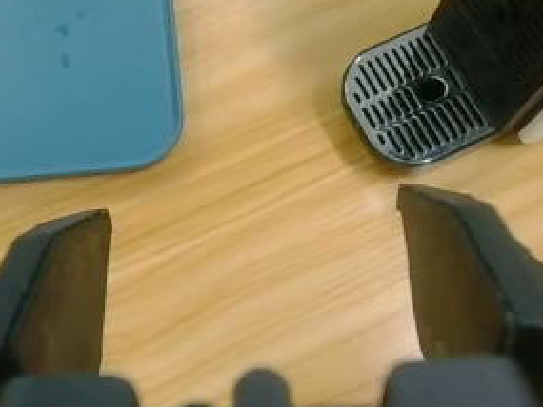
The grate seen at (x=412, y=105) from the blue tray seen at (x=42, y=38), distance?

About 24.3cm.

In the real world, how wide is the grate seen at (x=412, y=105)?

My estimate is 6.9cm.

